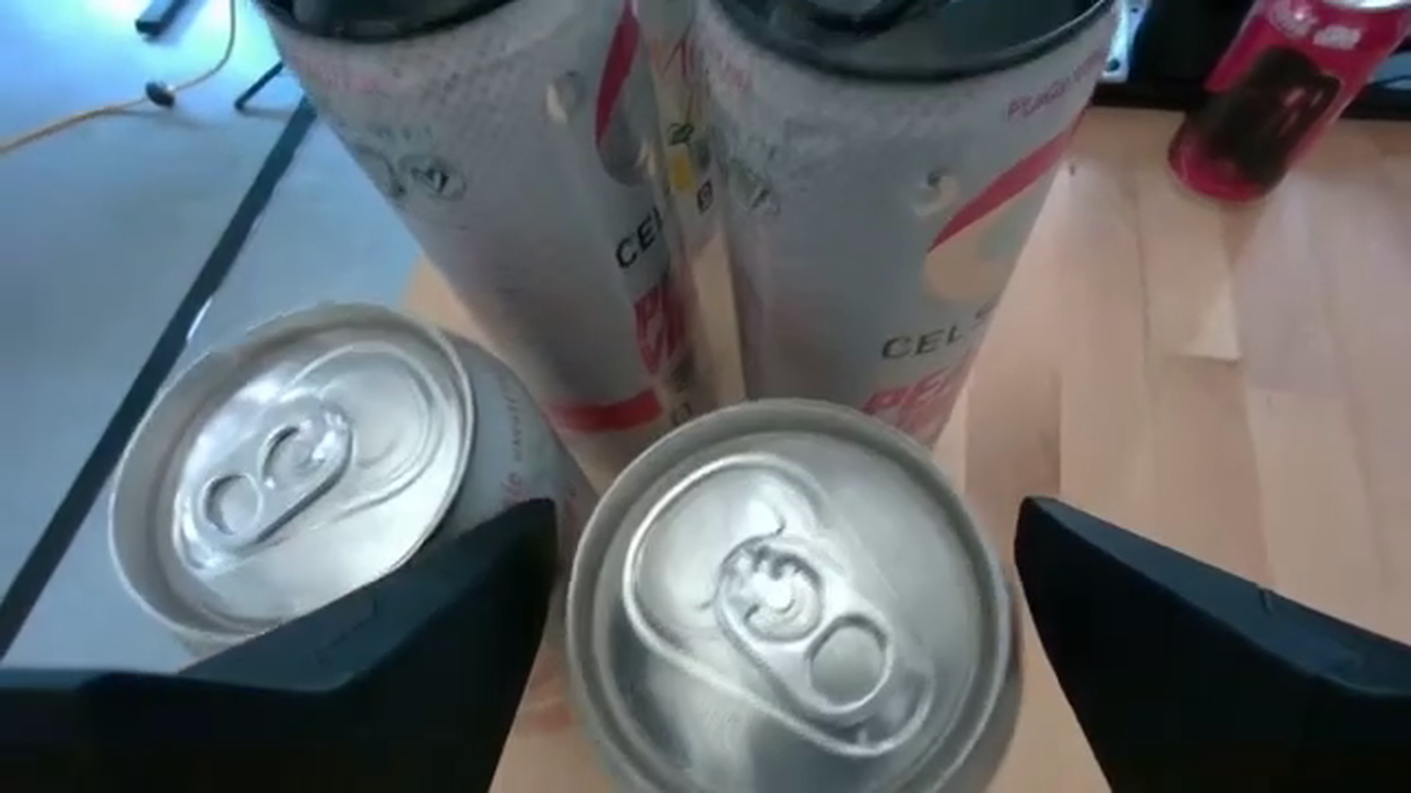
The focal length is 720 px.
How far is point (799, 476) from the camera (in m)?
0.096
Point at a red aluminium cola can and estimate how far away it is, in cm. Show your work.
Pixel: (1310, 47)
Edges: (1235, 41), (1331, 119)
Size in pixels = √((1331 - 1235)² + (119 - 41)²) = 124 px
Actual size ≈ 6.3 cm
Depth = focal length × actual size / size in pixels = 720 × 6.3 / 124 = 36.6 cm
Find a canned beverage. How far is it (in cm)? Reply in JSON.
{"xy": [481, 95], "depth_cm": 10.1}
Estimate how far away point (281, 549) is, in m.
0.098
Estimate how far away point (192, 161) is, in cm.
175.5
